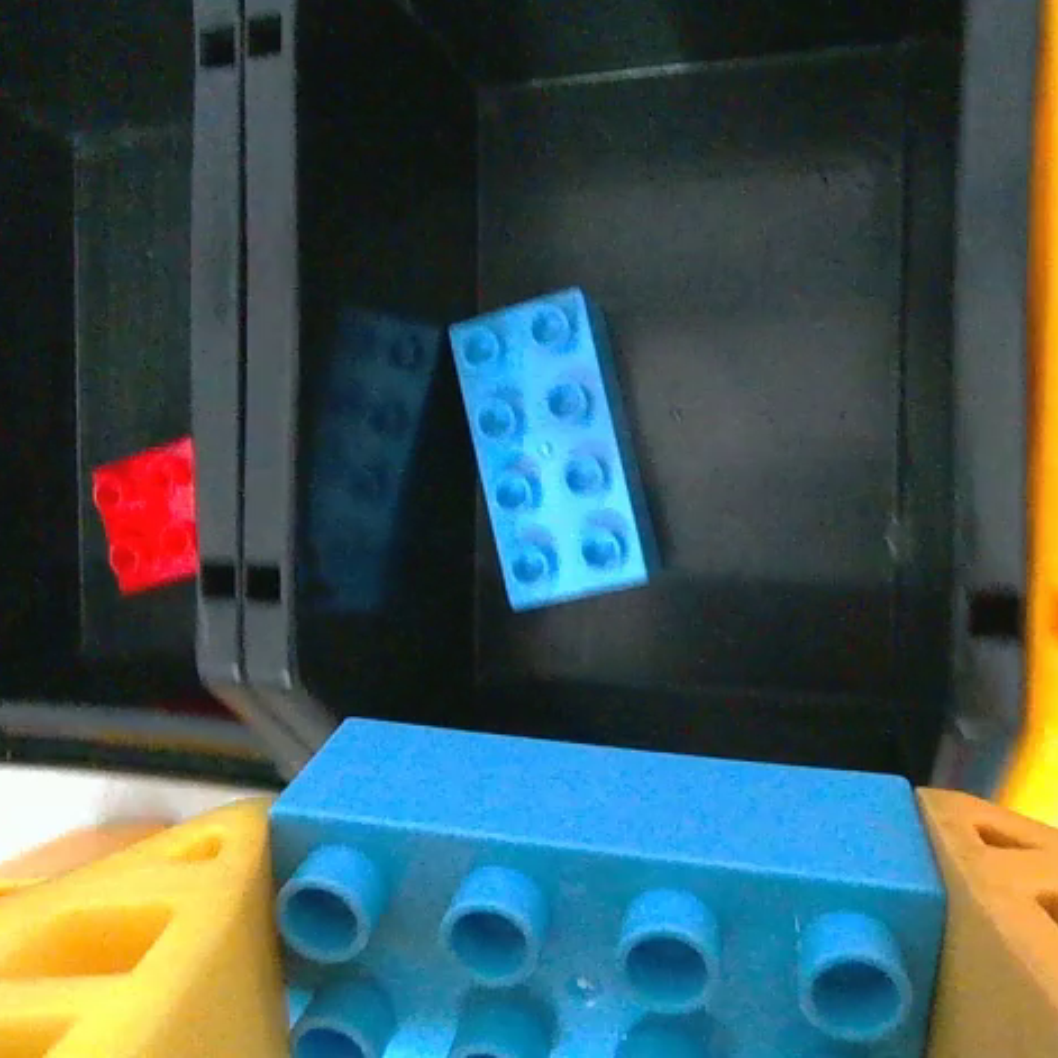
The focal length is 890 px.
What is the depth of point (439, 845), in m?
0.078
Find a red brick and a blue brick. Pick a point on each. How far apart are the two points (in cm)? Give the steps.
Red brick: at (147, 515), depth ≈ 21.7 cm
Blue brick: at (605, 816), depth ≈ 8.0 cm
Difference in the image plane ≈ 11.4 cm
Depth difference = 21.7 − 8.0 = 13.7 cm
Total distance = √(difference in the image plane² + depth difference²) = √(11.4² + 13.7²) = 17.8 cm
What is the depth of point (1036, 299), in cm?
11.3
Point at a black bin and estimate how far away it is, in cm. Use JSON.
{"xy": [10, 272], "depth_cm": 22.4}
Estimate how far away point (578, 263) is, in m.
0.207
